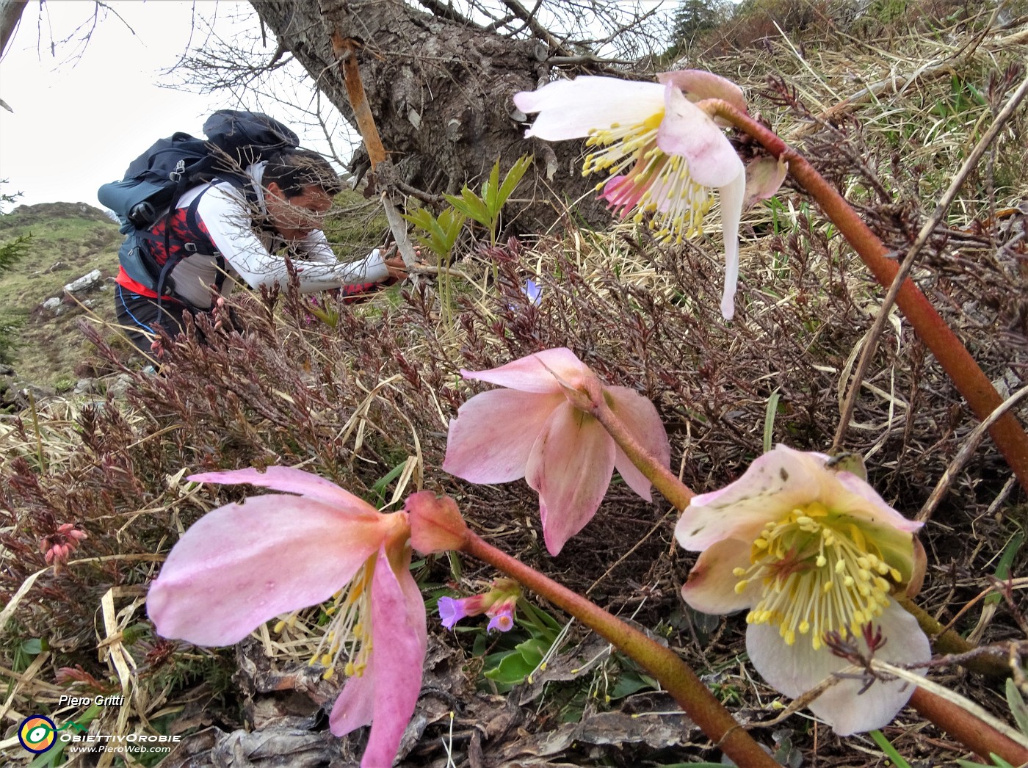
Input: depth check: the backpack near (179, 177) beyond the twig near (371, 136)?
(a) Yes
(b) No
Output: a
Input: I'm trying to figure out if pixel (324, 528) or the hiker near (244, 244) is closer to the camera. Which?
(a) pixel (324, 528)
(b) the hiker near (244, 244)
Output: a
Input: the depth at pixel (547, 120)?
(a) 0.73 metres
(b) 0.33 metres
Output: a
